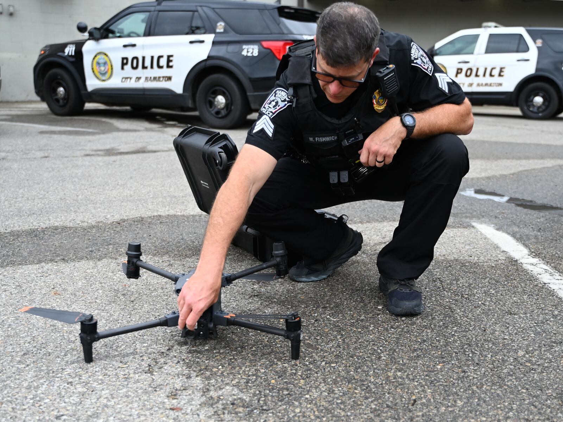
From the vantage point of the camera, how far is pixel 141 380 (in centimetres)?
182

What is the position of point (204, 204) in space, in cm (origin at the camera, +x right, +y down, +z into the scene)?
(-41, -3, 299)

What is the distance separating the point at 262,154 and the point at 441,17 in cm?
1643

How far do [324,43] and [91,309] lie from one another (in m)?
1.41

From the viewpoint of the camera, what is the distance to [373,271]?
112 inches

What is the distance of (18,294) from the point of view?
2457 mm

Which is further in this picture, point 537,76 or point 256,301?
point 537,76

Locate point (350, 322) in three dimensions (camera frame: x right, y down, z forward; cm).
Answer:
(28, 45, 227)

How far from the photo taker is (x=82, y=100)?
8852mm

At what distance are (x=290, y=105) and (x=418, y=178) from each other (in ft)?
1.98

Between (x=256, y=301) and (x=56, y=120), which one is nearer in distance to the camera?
(x=256, y=301)

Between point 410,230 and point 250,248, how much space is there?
0.93 metres

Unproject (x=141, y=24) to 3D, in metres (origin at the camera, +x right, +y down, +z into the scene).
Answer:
(-2.00, -2.67, 8.09)

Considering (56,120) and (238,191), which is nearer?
(238,191)

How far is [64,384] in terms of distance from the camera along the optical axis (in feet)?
5.84

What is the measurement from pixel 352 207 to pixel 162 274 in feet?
7.01

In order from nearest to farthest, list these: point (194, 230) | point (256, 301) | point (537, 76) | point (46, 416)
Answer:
point (46, 416) → point (256, 301) → point (194, 230) → point (537, 76)

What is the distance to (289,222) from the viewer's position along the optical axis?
2537 mm

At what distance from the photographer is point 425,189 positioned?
2.29 metres

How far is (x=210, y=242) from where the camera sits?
6.11 feet

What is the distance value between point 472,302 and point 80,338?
162cm

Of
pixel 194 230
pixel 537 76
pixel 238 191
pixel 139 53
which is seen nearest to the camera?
pixel 238 191

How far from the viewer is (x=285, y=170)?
262 cm
